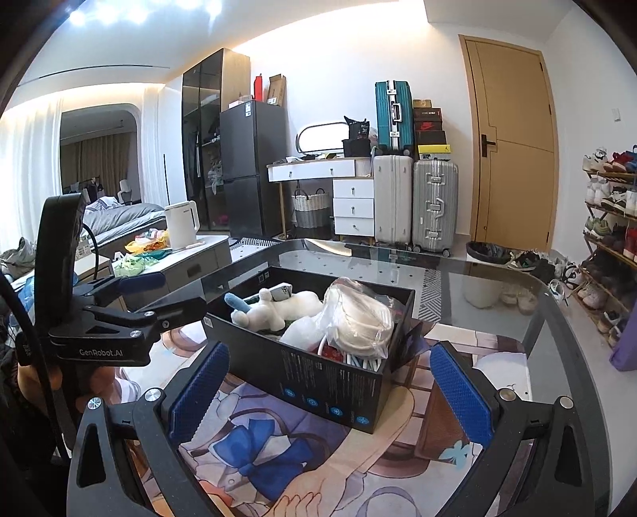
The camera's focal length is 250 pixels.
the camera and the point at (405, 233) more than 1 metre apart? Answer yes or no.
Yes.
